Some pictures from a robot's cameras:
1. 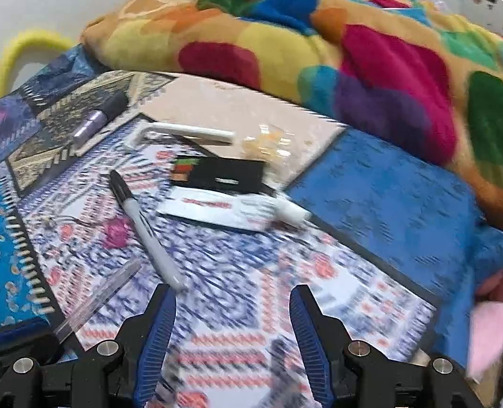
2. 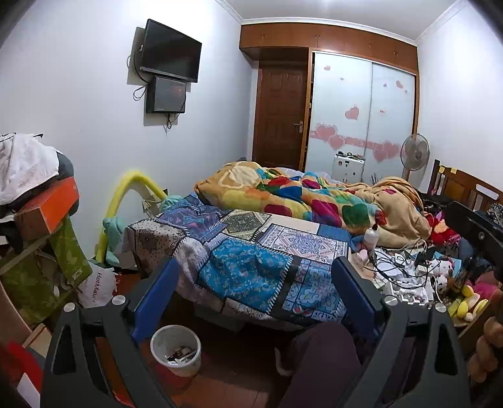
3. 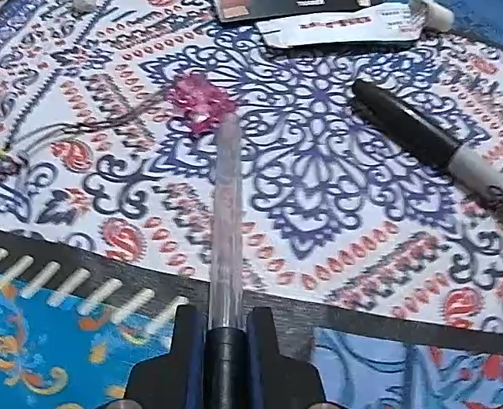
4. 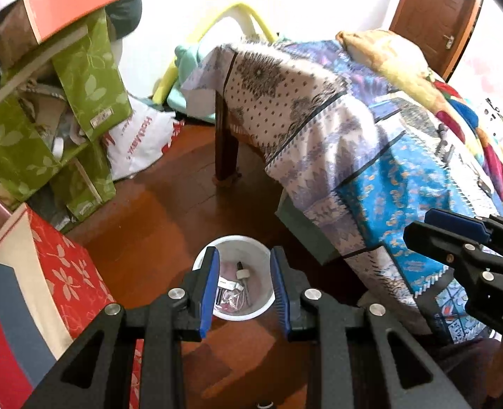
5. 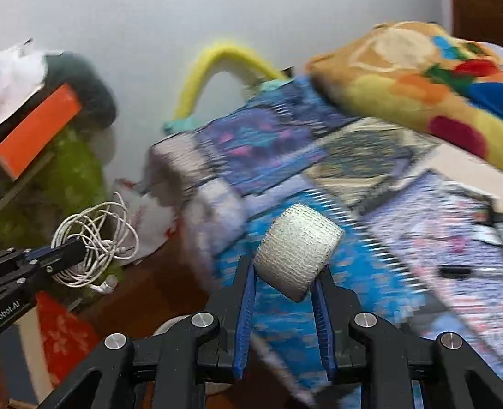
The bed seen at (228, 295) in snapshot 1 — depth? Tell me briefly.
Somewhere near 6.4 inches.
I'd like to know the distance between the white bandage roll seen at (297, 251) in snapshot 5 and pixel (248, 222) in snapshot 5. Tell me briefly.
Roughly 12.9 inches.
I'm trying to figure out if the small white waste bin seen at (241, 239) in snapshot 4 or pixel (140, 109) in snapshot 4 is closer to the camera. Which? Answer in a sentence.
The small white waste bin seen at (241, 239) in snapshot 4 is in front.
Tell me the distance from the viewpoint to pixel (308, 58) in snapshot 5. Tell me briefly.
Around 56.2 inches.
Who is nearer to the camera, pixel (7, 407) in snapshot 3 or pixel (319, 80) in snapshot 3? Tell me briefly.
Pixel (7, 407) in snapshot 3, it seems.
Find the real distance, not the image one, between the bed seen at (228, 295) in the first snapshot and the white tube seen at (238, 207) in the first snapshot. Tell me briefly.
Roughly 2.4 inches.
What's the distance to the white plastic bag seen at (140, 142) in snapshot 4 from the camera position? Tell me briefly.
Maybe 26.3 inches.
